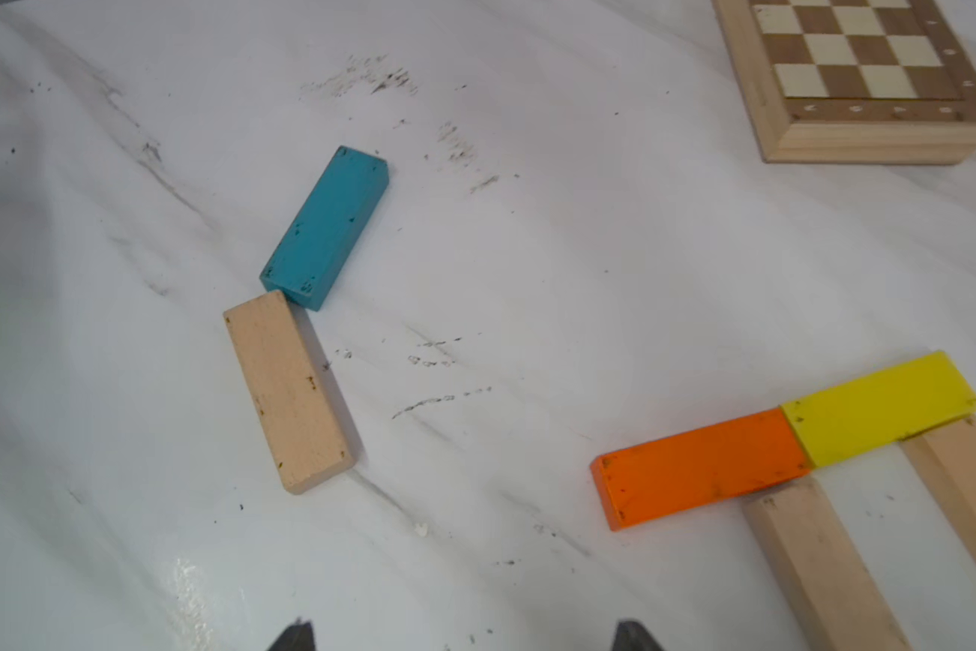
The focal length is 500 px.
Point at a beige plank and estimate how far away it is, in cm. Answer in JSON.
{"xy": [305, 439], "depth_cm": 22.1}
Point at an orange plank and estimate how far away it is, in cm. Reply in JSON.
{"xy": [744, 454], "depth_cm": 22.2}
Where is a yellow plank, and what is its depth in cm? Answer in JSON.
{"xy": [909, 398], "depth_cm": 23.5}
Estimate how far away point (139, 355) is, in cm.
25.0
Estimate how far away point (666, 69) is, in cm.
34.5
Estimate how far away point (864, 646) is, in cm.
19.4
